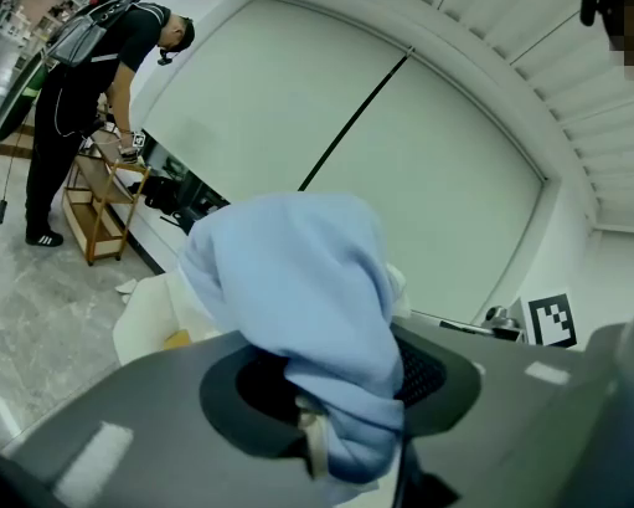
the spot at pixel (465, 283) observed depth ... 1187 millimeters.
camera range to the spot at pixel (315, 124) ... 1084 millimeters.
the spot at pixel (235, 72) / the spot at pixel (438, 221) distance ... 1963 millimeters.
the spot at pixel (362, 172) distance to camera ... 1115 millimeters.
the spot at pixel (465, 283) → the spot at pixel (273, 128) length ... 1839 millimeters.
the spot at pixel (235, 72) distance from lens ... 1056 millimeters.
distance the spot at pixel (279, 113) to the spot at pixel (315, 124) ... 278 millimeters.
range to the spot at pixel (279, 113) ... 1095 millimeters.
